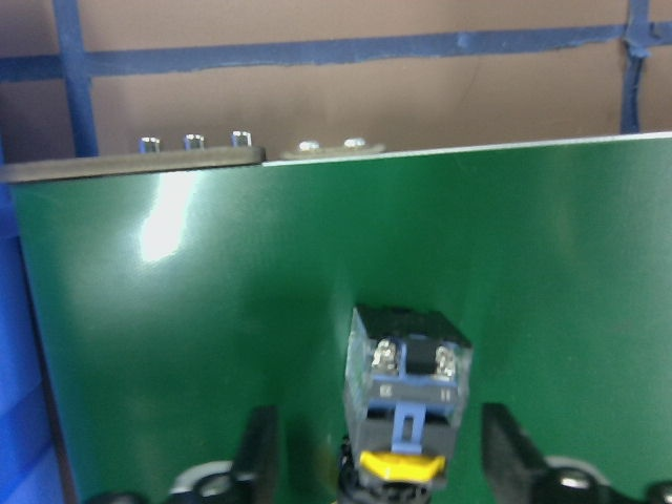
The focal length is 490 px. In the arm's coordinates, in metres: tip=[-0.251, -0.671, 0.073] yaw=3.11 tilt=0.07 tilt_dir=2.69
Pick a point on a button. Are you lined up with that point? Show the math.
Button: pixel (407, 389)
Where the gripper would land: (376, 428)
Offset right in the image: about 0.006 m
Offset up in the image: about 0.022 m
Image right, in the arm's axes = (cos(yaw), sin(yaw)) = (cos(3.11), sin(3.11)) = (-1.000, 0.032)
Image up, in the arm's axes = (-sin(yaw), cos(yaw)) = (-0.032, -1.000)
Move = offset right * image right + offset up * image up = 0.006 * (-1.000, 0.032) + 0.022 * (-0.032, -1.000) = (-0.007, -0.022) m
Goal = tip + move = (-0.251, -0.671) + (-0.007, -0.022) = (-0.258, -0.693) m
Distance to move = sqrt((-0.007)^2 + (-0.022)^2) = 0.023 m
Lined up (within 0.02 m)? 0.023 >= 0.02, so no
